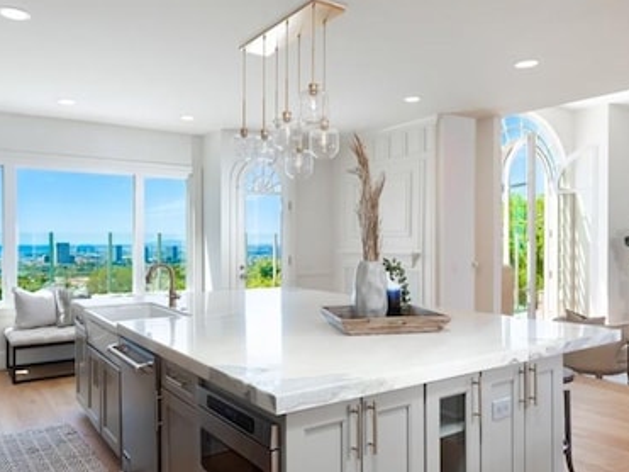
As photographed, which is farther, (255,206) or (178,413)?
(255,206)

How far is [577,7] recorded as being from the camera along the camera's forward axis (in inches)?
117

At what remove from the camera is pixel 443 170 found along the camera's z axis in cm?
551

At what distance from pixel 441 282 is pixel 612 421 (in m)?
2.13

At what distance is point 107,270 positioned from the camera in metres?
6.08

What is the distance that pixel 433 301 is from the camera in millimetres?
5549

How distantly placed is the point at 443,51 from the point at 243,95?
71.8 inches

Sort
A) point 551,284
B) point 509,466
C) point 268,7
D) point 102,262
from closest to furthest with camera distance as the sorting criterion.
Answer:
point 509,466 < point 268,7 < point 102,262 < point 551,284

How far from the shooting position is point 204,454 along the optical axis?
1960 millimetres

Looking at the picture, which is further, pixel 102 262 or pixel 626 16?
pixel 102 262

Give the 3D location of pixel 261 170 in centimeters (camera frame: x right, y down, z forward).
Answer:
(-42, -52, 419)

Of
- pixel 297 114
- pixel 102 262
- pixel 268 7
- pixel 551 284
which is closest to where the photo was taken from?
pixel 268 7

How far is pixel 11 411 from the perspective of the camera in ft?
13.3

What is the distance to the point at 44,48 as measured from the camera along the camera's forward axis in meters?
3.58

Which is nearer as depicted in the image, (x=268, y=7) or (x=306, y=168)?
(x=268, y=7)

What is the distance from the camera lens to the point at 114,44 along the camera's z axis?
352 centimetres

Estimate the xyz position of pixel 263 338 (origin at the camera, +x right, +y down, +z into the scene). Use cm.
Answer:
(-22, 44, 219)

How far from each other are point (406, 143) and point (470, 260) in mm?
1505

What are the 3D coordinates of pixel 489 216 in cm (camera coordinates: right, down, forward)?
(191, -21, 572)

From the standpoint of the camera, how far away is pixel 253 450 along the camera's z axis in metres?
1.61

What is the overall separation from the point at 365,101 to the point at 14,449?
13.0 feet

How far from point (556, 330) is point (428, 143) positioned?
367 centimetres

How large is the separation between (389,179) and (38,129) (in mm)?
3921
